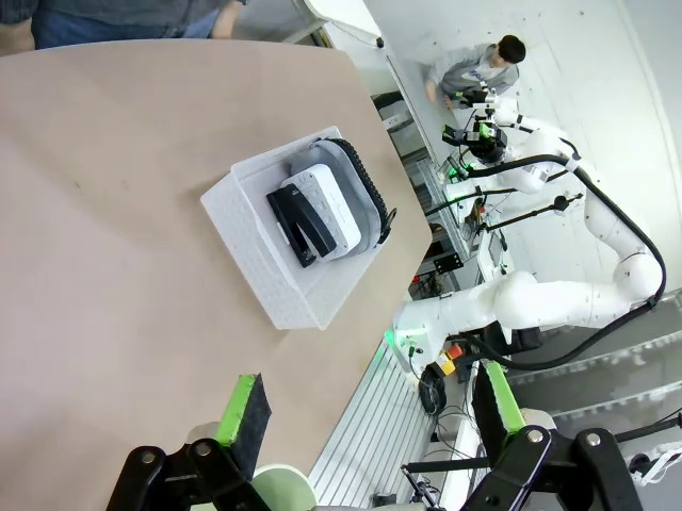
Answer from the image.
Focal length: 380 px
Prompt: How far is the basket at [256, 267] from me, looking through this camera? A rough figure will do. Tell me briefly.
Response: Looks like 43 centimeters.

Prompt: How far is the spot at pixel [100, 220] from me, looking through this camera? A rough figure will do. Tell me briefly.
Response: Looks like 32 centimeters.

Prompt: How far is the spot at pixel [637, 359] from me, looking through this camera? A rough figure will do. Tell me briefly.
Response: Looks like 275 centimeters.

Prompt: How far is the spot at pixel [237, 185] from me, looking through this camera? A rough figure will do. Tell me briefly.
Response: Looks like 39 centimeters.

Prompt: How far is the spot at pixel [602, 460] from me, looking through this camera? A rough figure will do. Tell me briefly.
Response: Looks like 8 centimeters.

